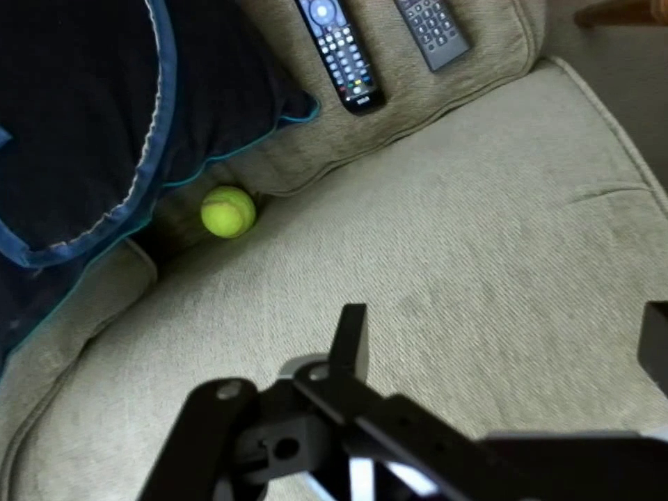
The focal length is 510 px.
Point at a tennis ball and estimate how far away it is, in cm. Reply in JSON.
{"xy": [228, 211], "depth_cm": 62.1}
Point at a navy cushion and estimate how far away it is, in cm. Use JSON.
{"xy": [53, 112], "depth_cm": 37.0}
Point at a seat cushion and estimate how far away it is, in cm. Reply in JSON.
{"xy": [415, 94], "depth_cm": 58.3}
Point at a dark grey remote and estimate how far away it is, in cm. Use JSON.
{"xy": [435, 31], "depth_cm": 53.2}
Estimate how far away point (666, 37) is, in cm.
96.5
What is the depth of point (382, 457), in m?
0.089
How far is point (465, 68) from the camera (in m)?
0.567
